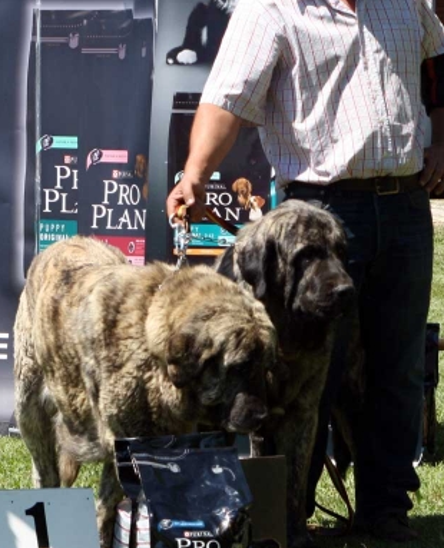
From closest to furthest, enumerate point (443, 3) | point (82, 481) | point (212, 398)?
point (212, 398) < point (82, 481) < point (443, 3)

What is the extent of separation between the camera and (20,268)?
12.9 meters

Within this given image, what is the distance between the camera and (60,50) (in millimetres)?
12510

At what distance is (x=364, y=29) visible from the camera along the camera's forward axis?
8.68m

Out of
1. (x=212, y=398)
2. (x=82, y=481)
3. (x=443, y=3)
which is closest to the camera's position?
(x=212, y=398)

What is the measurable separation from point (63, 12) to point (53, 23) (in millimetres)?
90

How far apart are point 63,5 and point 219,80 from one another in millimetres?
3938

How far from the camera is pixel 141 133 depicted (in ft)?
39.8

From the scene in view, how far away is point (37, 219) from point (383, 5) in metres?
4.26

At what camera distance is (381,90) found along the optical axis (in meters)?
8.67

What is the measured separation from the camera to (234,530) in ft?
24.7

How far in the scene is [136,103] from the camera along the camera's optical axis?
12.2 meters

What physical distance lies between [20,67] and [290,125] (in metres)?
4.19

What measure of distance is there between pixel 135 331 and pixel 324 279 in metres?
0.66

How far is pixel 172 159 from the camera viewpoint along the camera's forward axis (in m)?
11.9

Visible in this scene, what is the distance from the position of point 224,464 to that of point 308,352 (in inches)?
37.5

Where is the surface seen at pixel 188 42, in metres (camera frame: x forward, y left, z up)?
(11.65, 0.16, 1.12)

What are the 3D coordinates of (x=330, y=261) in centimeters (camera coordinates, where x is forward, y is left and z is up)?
(826, -37, 4)

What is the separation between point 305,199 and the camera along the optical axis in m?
8.82

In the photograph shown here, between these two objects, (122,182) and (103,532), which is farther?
(122,182)

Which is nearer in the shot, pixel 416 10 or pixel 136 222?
pixel 416 10

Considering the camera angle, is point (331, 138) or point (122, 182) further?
point (122, 182)

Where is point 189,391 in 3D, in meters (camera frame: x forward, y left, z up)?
(7.87, 0.11, -0.38)
